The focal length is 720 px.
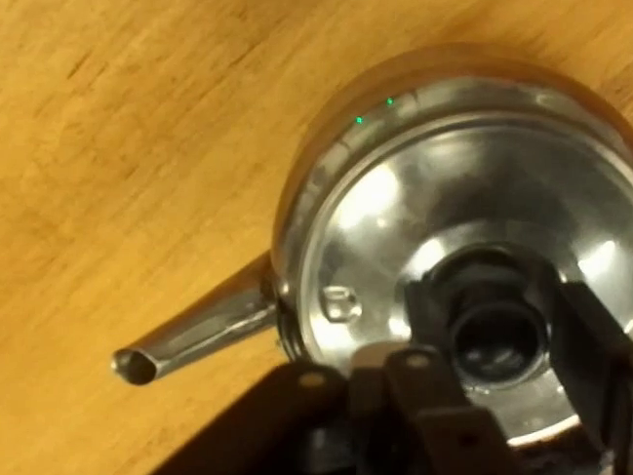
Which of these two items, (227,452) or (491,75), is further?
(491,75)

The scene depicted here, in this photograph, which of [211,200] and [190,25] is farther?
[211,200]

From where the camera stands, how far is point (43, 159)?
25.3 centimetres

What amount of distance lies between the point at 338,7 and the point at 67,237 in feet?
0.41

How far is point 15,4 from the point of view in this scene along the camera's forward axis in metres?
0.23

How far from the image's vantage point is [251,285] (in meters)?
0.20

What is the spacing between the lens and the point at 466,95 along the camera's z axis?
168 millimetres

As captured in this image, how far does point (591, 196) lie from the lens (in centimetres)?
16.6

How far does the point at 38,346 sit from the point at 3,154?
75mm

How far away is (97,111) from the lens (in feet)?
0.81

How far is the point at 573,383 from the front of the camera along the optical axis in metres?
0.15

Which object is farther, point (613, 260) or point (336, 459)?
point (613, 260)

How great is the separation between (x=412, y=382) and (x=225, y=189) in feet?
0.49

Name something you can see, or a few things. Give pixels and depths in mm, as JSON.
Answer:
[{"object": "silver lid", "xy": [486, 189], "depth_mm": 166}]

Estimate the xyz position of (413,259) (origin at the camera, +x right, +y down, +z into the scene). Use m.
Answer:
(0.024, 0.005, 0.174)

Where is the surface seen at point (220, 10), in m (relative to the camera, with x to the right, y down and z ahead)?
(-0.030, -0.072, 0.230)

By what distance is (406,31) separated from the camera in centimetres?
22.9
